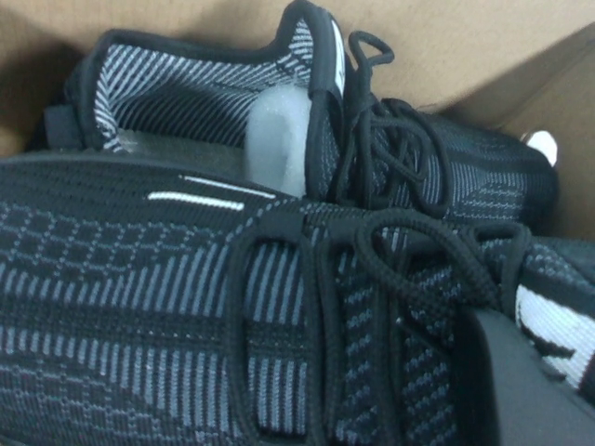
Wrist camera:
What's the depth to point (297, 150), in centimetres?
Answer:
approx. 22.9 centimetres
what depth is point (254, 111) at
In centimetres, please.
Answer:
approx. 24.9 centimetres
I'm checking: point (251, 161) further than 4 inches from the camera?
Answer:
yes
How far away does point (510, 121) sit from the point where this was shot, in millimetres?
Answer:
approx. 331 millimetres
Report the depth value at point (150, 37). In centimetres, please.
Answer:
approx. 22.4 centimetres
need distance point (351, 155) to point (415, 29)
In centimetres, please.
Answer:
approx. 7.5 centimetres
